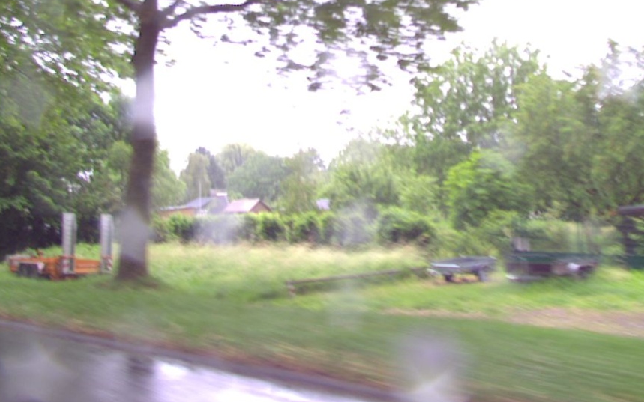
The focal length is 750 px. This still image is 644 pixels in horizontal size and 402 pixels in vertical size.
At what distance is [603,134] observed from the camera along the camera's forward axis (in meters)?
35.6

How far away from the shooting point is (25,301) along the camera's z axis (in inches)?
480

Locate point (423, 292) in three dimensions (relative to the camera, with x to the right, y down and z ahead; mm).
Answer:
(2974, 2584, 21601)

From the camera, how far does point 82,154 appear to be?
131 ft

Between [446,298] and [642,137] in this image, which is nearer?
[446,298]

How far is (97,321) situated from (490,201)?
89.1 feet

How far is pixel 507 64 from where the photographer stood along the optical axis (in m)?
60.7

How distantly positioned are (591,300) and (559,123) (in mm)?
20112

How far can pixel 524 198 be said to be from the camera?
35.4 metres

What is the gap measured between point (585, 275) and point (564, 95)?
55.5ft

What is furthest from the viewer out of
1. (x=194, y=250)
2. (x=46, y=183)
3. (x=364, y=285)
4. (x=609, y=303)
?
(x=46, y=183)

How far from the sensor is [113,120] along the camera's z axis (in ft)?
150

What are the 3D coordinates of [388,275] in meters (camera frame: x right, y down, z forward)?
(2.23, 2.38, 24.52)

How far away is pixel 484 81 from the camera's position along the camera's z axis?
5959 cm

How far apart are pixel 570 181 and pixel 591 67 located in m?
5.92

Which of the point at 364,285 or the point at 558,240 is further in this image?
the point at 558,240

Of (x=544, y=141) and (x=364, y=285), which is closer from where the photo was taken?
(x=364, y=285)

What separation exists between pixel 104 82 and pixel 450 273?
1333 cm

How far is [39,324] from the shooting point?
1060cm

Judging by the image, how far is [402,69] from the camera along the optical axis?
58.6 feet

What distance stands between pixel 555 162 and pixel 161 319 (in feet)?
106

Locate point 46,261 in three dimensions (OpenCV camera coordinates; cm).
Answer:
(-1147, 249, 3188)

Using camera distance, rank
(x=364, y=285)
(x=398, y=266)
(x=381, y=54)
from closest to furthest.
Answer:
(x=381, y=54) → (x=364, y=285) → (x=398, y=266)
